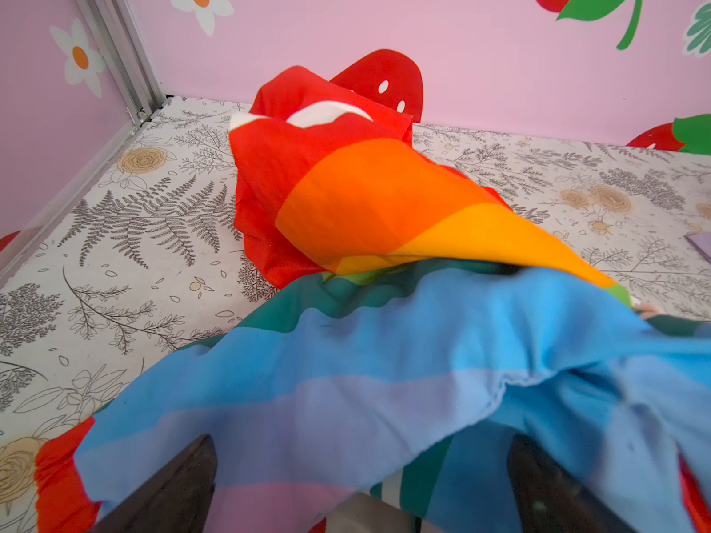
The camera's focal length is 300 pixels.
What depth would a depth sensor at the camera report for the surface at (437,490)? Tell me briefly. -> 0.092 m from the camera.
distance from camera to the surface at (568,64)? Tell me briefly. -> 0.340 m.
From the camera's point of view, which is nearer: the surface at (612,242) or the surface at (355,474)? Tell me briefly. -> The surface at (355,474), it seems.
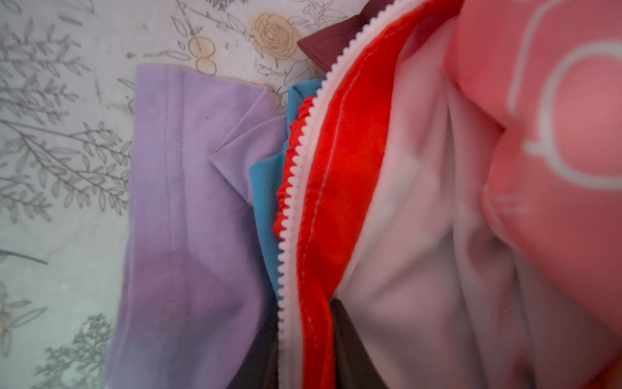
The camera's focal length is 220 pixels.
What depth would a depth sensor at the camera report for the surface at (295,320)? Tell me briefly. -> 0.072 m from the camera.
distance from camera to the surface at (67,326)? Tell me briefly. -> 0.085 m.
